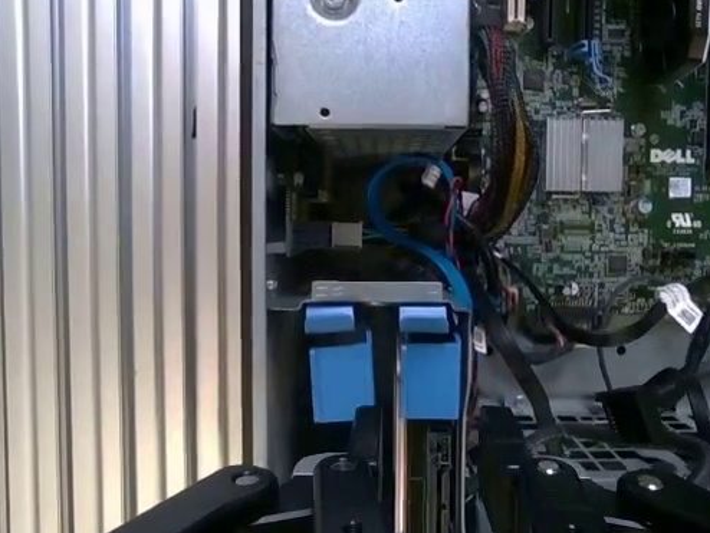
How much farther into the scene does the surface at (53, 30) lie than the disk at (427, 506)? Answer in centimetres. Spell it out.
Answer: fifteen centimetres
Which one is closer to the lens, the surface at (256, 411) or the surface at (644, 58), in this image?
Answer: the surface at (256, 411)
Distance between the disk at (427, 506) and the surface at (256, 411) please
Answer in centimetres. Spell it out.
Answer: seven centimetres
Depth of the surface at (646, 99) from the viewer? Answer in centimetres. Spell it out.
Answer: thirty-one centimetres
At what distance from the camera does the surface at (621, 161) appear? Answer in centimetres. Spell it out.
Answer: thirty-one centimetres
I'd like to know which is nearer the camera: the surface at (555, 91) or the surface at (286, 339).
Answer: the surface at (286, 339)
